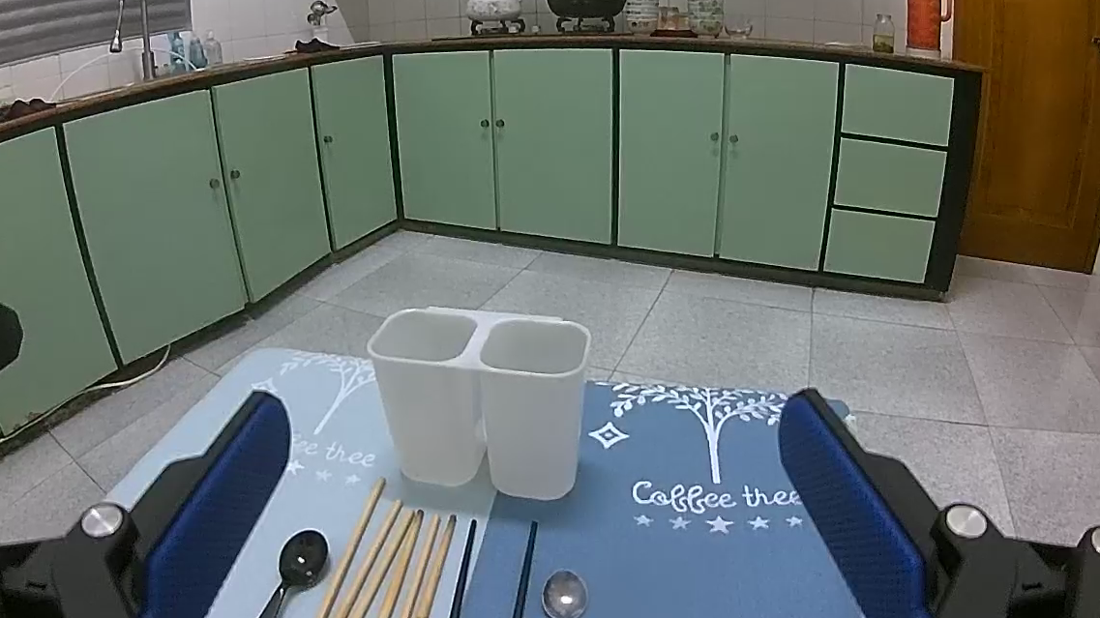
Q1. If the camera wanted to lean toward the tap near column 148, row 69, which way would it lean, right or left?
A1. left

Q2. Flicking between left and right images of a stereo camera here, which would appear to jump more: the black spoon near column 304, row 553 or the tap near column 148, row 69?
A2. the black spoon

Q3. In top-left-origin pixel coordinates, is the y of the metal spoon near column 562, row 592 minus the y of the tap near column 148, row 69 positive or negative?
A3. positive

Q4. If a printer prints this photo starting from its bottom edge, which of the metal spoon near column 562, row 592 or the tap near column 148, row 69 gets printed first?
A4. the metal spoon

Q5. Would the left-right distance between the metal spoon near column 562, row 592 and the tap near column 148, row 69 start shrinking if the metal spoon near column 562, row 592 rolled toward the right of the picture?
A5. no

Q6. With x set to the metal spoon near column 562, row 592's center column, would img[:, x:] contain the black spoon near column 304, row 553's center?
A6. no

